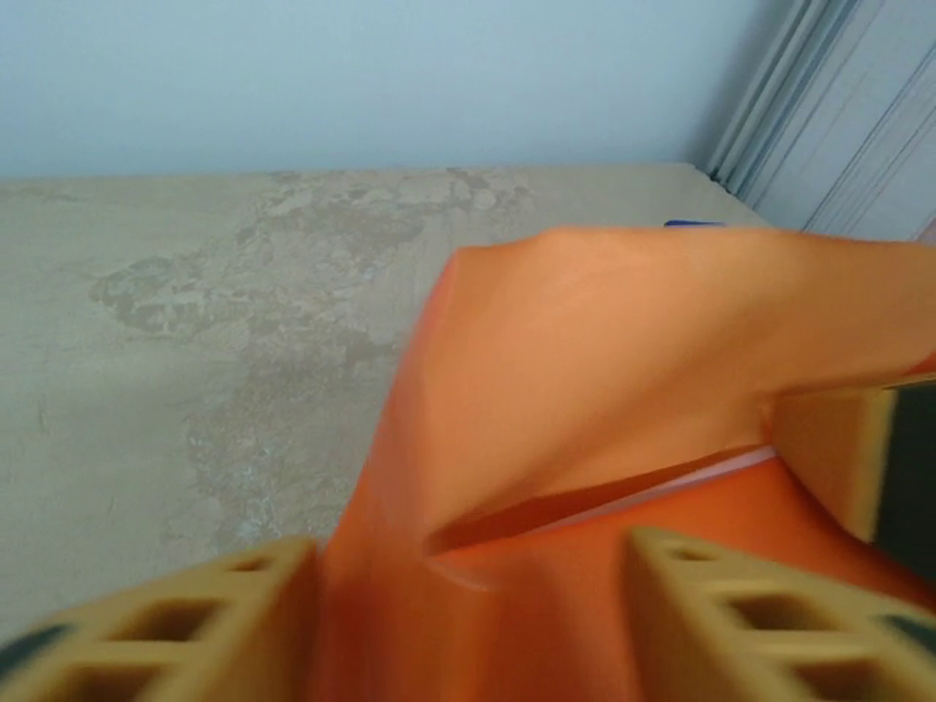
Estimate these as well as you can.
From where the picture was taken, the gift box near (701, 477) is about 14.3 centimetres away.
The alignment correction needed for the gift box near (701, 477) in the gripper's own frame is 5.9 centimetres right and 2.0 centimetres down.
